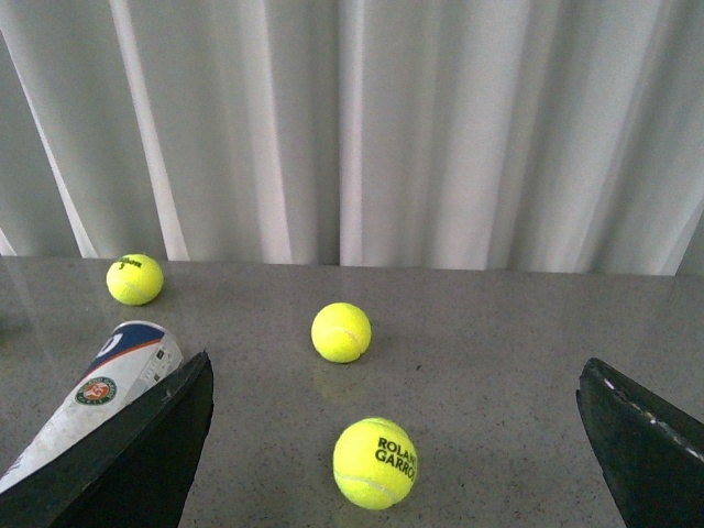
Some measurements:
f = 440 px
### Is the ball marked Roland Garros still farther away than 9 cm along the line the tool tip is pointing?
yes

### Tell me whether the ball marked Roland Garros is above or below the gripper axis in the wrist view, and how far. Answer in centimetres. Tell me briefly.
22.5 cm down.

